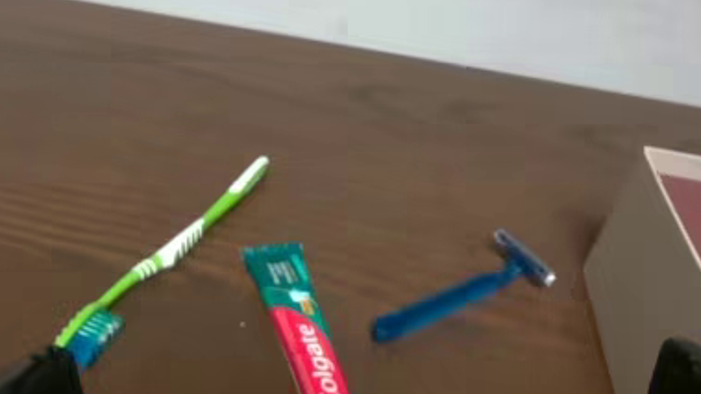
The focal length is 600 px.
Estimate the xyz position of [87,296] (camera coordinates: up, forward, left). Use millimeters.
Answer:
(-50, 306, 133)

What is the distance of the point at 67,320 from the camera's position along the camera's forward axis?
0.292 m

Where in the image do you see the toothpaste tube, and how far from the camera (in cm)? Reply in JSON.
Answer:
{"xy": [304, 354], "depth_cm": 27.3}

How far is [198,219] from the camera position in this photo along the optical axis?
1.195 ft

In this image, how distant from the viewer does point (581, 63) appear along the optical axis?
0.588 m

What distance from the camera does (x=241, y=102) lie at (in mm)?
485

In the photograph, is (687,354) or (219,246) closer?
(687,354)

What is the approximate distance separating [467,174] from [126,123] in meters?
0.253

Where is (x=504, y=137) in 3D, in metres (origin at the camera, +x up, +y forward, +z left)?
(0.050, 0.496, -0.127)

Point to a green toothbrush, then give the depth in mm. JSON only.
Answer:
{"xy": [172, 256], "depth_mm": 327}

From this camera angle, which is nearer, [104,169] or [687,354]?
[687,354]

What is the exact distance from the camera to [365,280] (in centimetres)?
34.3

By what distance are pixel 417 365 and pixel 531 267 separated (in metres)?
0.105

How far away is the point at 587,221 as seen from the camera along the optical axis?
41.8 cm

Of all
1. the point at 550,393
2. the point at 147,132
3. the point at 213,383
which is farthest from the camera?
the point at 147,132

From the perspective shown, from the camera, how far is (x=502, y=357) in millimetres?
311

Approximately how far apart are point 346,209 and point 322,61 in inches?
8.66

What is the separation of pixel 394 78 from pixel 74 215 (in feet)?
1.032

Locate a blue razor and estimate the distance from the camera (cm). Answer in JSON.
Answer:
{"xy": [459, 302], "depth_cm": 33.2}

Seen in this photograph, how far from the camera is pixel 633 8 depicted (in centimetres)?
54.9
